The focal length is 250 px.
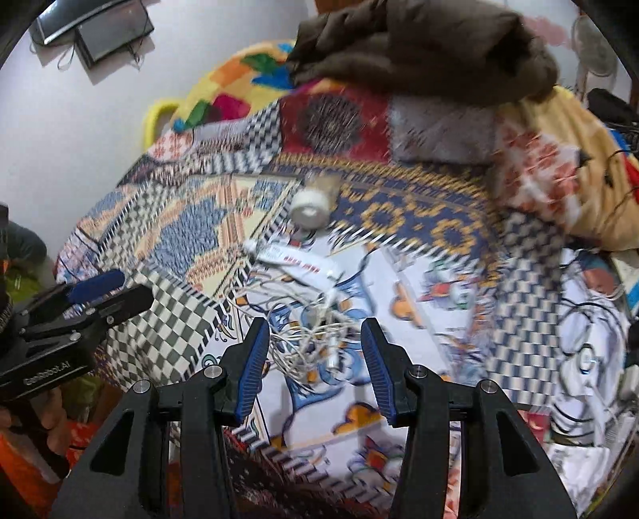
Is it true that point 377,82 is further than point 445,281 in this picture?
Yes

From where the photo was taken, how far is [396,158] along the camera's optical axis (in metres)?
0.318

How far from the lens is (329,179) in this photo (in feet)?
0.860

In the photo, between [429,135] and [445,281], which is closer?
[445,281]

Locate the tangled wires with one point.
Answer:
(316, 343)

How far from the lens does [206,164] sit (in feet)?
1.315

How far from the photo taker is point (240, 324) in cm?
20.8

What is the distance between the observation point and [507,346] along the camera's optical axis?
0.188m

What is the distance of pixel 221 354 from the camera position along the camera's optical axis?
0.645 feet

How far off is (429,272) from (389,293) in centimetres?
4.0

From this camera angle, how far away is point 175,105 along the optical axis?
1000 mm

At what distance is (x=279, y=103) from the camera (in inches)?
15.10

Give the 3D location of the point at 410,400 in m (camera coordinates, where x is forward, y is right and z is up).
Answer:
(0.065, 0.031, -0.043)

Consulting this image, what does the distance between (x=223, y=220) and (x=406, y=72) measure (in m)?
0.317

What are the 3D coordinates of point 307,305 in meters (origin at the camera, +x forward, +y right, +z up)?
(0.203, -0.003, -0.034)

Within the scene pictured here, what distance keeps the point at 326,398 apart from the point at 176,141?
0.787 m

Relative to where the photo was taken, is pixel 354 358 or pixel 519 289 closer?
pixel 354 358

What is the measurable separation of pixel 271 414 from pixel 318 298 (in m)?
0.102
